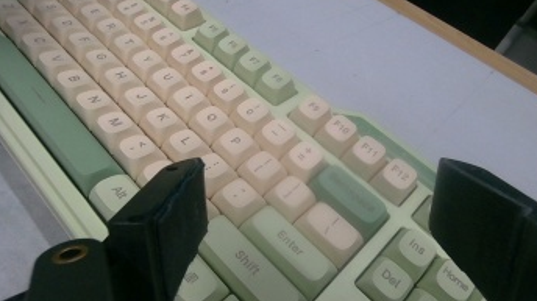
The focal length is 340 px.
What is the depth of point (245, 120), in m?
0.17
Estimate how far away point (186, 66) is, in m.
0.19
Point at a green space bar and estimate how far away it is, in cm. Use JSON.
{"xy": [86, 161], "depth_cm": 14.3}
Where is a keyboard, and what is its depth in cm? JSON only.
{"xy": [117, 88], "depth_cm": 17.2}
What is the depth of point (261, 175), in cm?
15.5
